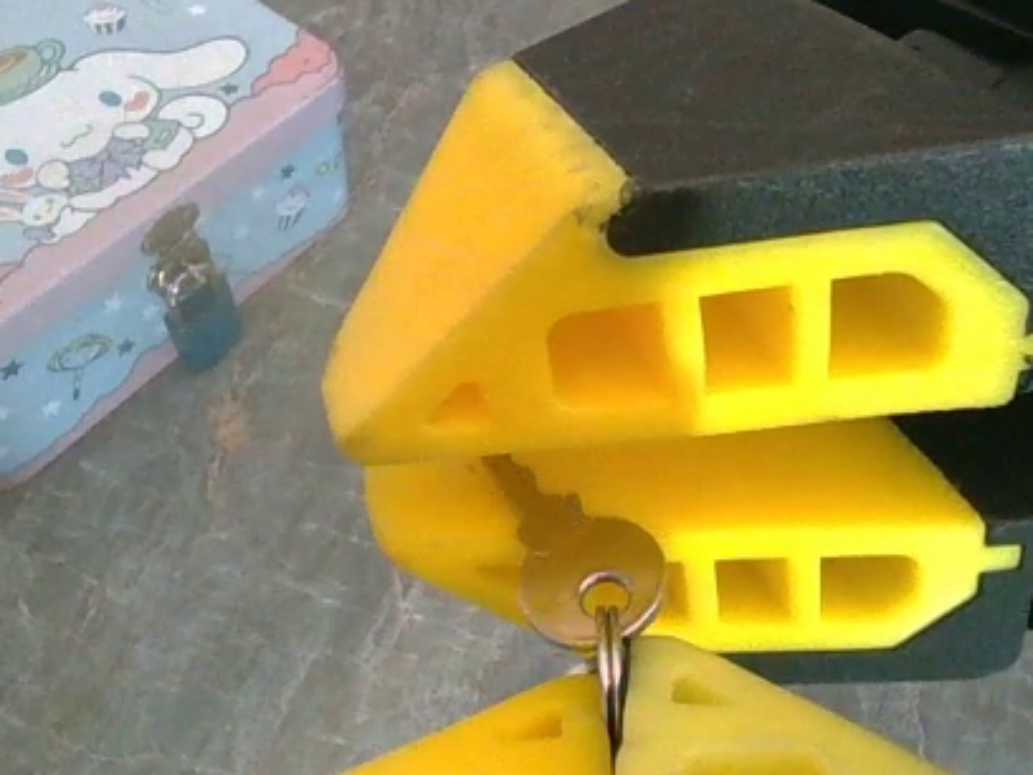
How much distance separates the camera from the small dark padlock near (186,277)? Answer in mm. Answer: Roughly 327 mm from the viewpoint.
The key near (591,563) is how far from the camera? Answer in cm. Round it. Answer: Its depth is about 10 cm.
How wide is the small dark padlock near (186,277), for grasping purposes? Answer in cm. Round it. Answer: I'd estimate 2 cm.
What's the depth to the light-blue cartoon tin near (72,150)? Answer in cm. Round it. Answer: The depth is 31 cm.
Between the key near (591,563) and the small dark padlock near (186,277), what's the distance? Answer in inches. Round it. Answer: That's roughly 11 in.
